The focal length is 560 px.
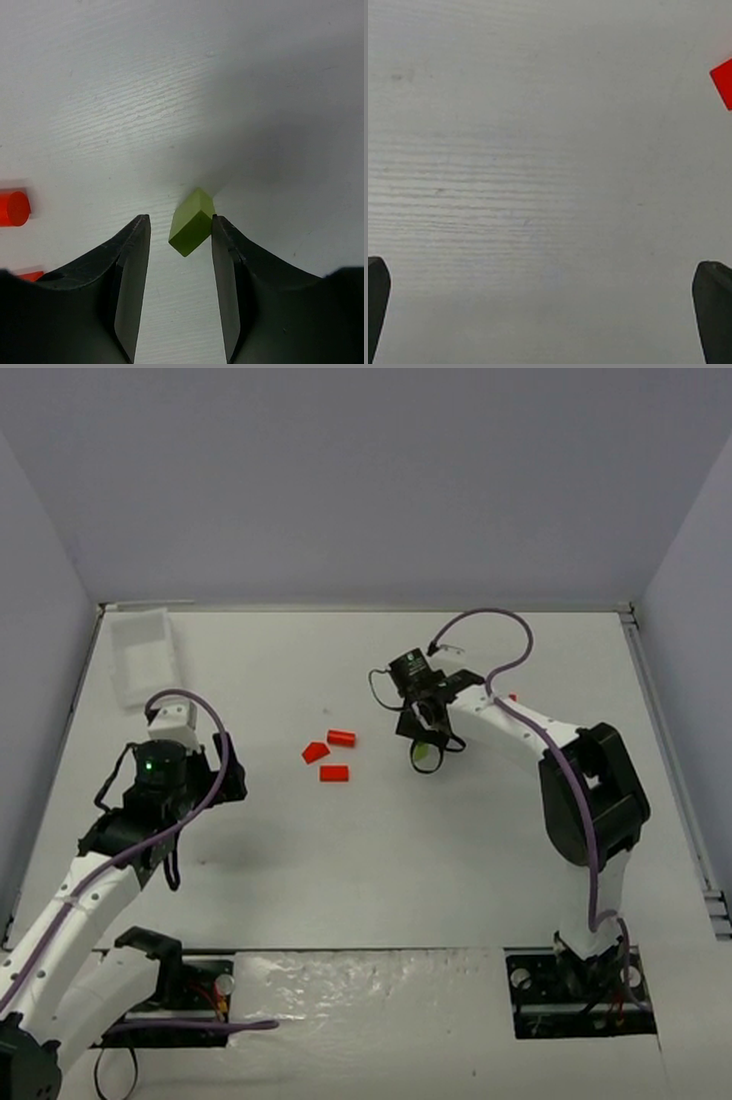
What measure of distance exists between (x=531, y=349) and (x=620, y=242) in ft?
0.229

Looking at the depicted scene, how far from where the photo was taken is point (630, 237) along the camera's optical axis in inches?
11.31

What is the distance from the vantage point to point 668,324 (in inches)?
11.17

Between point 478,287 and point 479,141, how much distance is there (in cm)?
7.2

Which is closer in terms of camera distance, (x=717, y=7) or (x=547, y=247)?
(x=547, y=247)

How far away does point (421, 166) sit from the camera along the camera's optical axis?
0.274 m

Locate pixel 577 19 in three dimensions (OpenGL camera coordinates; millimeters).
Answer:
(15, 86, -301)

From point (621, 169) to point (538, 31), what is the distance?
84mm

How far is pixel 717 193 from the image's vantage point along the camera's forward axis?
0.984ft

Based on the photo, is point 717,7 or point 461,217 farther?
point 717,7

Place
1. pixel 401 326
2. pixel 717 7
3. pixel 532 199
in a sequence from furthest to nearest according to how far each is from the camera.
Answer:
pixel 717 7 > pixel 532 199 > pixel 401 326

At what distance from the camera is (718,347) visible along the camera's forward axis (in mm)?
128

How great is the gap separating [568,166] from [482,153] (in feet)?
0.144

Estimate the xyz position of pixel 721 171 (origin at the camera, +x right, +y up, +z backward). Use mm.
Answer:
(93, 5, -302)

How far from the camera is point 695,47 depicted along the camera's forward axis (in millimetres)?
311

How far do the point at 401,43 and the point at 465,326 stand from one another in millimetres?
143

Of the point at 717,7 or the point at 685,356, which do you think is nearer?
the point at 685,356

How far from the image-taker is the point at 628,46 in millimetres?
304

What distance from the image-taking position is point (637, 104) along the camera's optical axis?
29.9 cm

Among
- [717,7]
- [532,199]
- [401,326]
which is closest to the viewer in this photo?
[401,326]

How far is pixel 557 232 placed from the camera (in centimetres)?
28.1

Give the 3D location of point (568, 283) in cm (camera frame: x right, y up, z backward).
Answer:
(0.9, -5.1, -27.8)

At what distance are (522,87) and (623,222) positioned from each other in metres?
0.086
